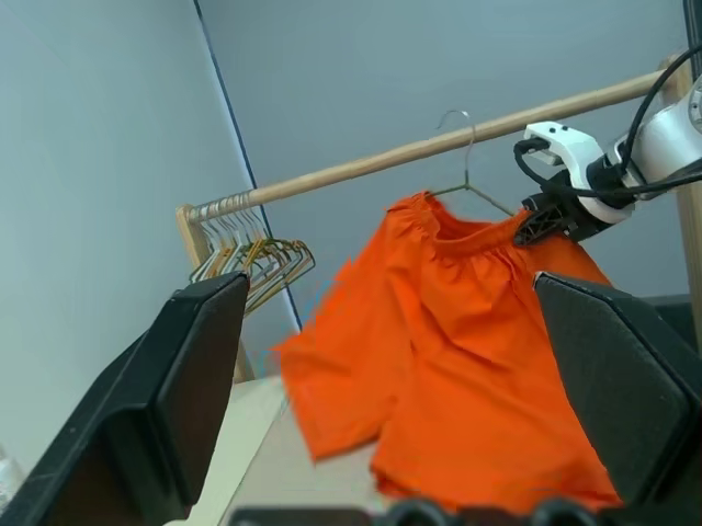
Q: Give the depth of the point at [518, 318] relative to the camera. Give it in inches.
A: 18.8
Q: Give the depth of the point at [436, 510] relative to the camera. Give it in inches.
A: 2.1
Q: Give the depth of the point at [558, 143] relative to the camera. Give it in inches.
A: 16.4
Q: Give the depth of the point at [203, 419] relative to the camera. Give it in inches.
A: 2.9
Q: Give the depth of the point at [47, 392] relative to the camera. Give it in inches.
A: 28.0
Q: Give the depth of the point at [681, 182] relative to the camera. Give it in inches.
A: 13.1
